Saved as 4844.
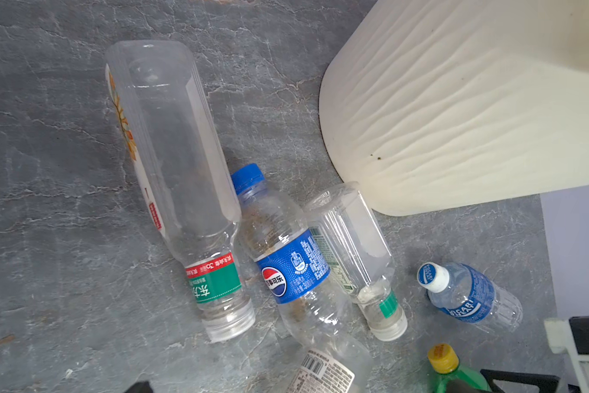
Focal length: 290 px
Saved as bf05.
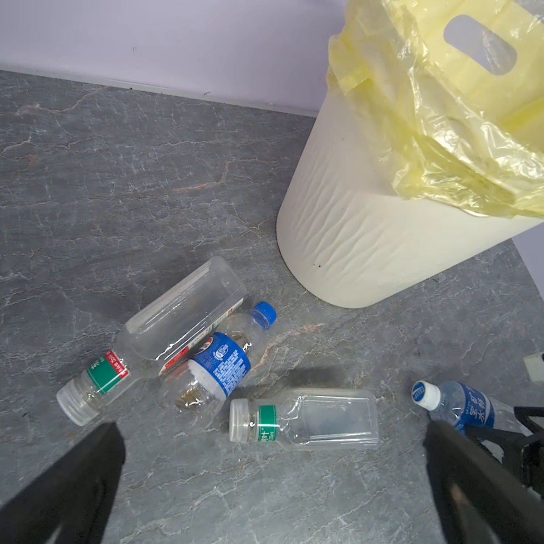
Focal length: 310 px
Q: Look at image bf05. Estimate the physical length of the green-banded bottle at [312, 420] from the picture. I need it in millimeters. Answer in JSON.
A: {"value_mm": 163}
